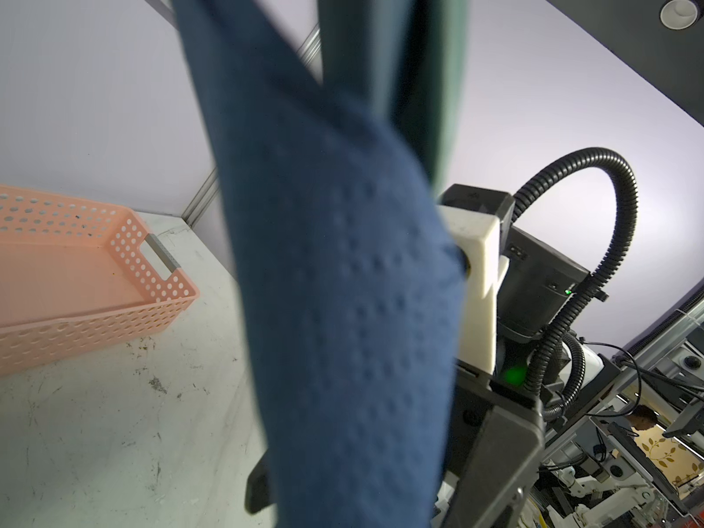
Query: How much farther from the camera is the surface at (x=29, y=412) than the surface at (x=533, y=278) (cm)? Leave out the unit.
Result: 12.0
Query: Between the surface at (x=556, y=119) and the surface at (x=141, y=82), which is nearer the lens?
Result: surface at (x=141, y=82)
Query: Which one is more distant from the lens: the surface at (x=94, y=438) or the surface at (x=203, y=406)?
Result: surface at (x=203, y=406)
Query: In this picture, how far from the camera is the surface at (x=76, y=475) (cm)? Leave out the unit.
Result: 29.4
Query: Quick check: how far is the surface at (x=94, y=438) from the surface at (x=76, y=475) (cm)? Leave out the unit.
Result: 3.7
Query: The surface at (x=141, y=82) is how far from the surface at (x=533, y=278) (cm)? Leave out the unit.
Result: 67.4
